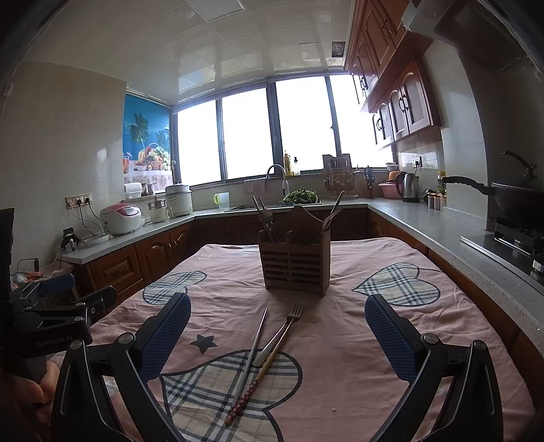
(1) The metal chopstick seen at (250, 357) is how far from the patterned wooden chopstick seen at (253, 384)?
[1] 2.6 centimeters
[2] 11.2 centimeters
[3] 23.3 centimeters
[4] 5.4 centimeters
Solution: 4
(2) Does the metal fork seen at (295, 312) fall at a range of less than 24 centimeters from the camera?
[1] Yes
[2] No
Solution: 2
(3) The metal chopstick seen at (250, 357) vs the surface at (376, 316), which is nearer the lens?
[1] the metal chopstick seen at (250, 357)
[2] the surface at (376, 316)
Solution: 2
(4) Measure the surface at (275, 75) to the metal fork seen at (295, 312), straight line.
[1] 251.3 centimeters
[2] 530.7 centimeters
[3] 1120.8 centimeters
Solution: 1
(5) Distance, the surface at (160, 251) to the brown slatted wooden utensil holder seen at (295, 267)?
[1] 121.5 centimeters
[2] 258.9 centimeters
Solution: 1
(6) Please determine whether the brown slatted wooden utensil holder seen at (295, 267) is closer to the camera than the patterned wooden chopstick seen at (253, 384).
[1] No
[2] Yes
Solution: 1
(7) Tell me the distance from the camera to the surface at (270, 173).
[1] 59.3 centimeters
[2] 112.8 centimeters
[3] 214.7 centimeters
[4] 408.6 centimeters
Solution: 3
